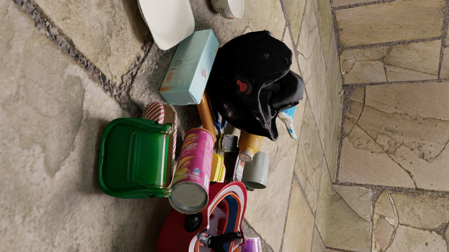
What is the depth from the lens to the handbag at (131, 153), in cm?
52.0
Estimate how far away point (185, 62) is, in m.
0.666
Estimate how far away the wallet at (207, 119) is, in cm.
75.8
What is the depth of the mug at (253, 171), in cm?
104.1
